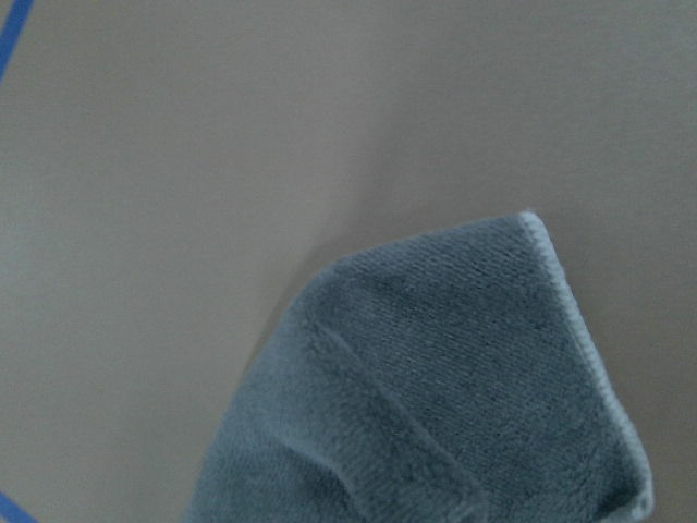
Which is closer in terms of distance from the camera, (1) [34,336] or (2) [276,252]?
(2) [276,252]

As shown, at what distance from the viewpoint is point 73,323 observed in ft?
0.71

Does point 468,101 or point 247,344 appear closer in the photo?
point 468,101

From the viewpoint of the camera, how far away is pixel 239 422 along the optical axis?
0.18 metres

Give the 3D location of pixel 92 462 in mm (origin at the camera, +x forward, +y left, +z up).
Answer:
(219, 112, -88)

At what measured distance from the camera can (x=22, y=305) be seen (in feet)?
0.73

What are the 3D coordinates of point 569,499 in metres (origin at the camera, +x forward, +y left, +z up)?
(0.160, -0.070, -0.077)

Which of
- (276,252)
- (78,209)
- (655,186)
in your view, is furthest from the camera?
(78,209)

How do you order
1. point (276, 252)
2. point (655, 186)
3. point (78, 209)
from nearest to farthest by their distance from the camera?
point (655, 186) → point (276, 252) → point (78, 209)

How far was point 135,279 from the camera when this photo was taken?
20.9cm

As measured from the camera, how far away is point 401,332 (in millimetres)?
171

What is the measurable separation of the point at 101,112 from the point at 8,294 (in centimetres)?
9.3

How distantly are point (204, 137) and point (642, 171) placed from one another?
0.16 m

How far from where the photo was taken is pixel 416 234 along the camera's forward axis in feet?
0.59

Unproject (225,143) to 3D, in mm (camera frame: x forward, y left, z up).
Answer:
(196, 48, 45)

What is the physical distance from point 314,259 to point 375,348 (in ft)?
0.14

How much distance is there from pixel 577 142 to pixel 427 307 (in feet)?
0.24

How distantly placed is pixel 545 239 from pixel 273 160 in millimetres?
101

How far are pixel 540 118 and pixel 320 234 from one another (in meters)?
0.09

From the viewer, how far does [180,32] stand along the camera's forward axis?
0.20 m

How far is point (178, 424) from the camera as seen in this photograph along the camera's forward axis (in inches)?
8.15

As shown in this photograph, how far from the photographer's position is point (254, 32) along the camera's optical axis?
191mm

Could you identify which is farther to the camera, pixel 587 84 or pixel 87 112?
pixel 87 112
